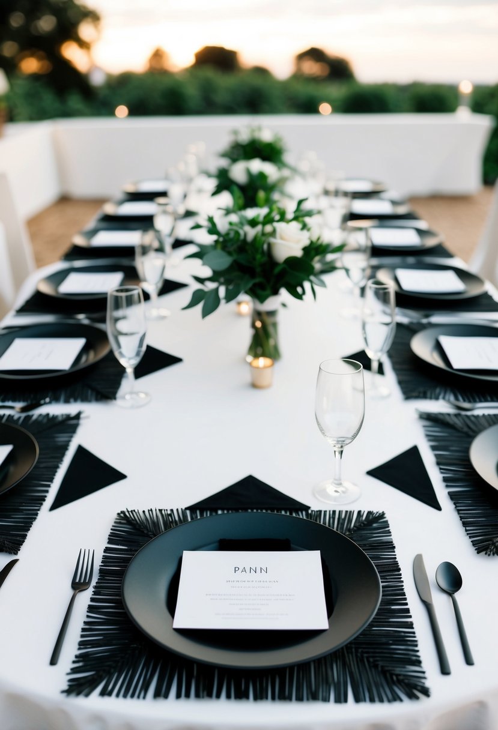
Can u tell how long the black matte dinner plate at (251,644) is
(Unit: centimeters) ~28cm
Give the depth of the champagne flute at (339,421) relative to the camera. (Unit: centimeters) ~130cm
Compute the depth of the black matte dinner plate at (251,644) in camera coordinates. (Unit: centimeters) ~110cm
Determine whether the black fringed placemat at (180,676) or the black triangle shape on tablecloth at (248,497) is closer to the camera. the black fringed placemat
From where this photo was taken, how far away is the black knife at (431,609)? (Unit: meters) ~1.16m
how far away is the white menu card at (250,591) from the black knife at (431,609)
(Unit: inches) ~8in
